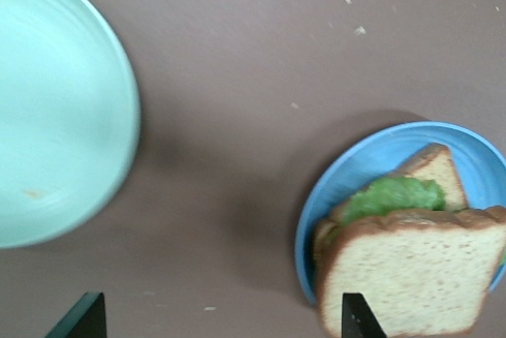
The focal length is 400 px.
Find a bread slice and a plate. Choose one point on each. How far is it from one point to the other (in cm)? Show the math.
Bread slice: pixel (422, 266), depth ~ 28.9 cm
Plate: pixel (27, 97), depth ~ 27.6 cm
Difference across the image ~ 30.5 cm
Depth difference = 28.9 - 27.6 = 1.3 cm
Straight-line distance = sqrt(difference across the image**2 + depth difference**2) = sqrt(30.5**2 + 1.3**2) = 30.5 cm
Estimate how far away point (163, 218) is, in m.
0.319
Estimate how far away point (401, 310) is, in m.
0.305
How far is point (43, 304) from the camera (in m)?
0.323
